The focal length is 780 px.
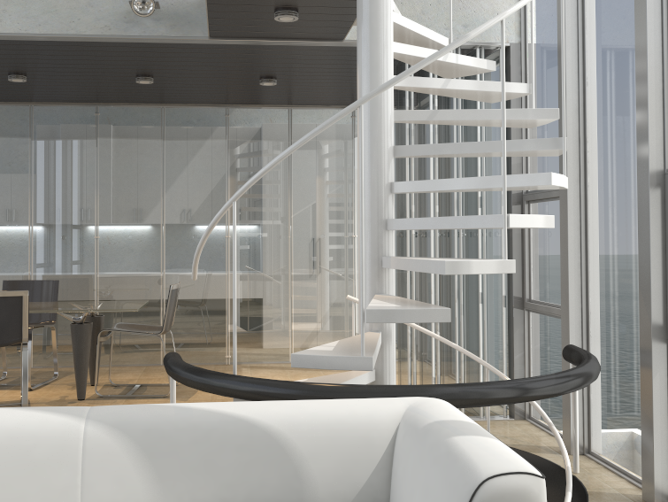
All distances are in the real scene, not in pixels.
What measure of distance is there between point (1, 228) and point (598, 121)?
589 centimetres

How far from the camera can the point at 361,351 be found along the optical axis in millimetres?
3335

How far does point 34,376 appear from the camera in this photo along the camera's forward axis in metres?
7.41

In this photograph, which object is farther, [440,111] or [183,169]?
[183,169]

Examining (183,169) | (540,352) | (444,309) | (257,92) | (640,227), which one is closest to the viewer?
(444,309)

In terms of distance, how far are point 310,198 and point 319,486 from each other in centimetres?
575

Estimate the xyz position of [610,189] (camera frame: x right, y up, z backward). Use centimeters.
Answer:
(156, 35, -449)

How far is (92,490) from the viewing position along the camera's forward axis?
2558mm

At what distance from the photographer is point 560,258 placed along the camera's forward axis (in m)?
4.88

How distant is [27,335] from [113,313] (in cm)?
210

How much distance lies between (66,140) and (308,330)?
10.4 ft

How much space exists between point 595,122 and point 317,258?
4096 mm

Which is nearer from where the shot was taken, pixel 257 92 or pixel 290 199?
pixel 257 92

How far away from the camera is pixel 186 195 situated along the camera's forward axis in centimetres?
807

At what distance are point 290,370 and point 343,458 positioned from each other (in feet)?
16.9

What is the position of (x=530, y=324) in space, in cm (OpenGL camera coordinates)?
(140, -52, -567)

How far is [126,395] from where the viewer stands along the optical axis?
646cm

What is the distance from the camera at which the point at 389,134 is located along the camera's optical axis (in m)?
4.23

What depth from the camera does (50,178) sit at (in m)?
7.88

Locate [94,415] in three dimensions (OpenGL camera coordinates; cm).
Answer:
(-81, -56, -266)

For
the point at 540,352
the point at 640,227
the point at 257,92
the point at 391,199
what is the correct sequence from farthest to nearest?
the point at 257,92 > the point at 540,352 > the point at 391,199 > the point at 640,227

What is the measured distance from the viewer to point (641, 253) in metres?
3.96

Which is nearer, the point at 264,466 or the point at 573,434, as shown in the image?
the point at 264,466
